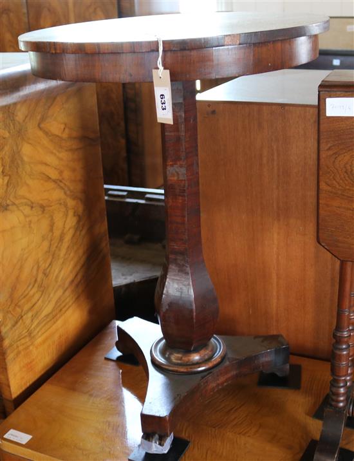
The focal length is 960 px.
need width of the dark wooden table at 183,264
A rough figure will do. Use a full sentence.
For the dark wooden table at 183,264, the width is 0.5 metres.
Tell me how far into the scene the dark wooden table at 183,264 sits, measured from the camera. A rough figure will do. Use a full sentence.
In camera coordinates, the dark wooden table at 183,264 has a depth of 1.6 metres.
wondering how long the dark wooden table at 183,264 is
A rough figure will do. Use a full sentence.
Based on the photo, the length of the dark wooden table at 183,264 is estimated at 0.7 metres.
Between the string tag tie at 162,89 and the dark wooden table at 183,264, what's the distance? A rough figure will do. Use a full sentence.
Measured point to point, the string tag tie at 162,89 and the dark wooden table at 183,264 are 0.3 metres apart.
bigger one? the carved pedestal support at 186,300 vs the string tag tie
Use a full sentence.
Regardless of how they appear in the image, the bigger of the carved pedestal support at 186,300 and the string tag tie is the carved pedestal support.
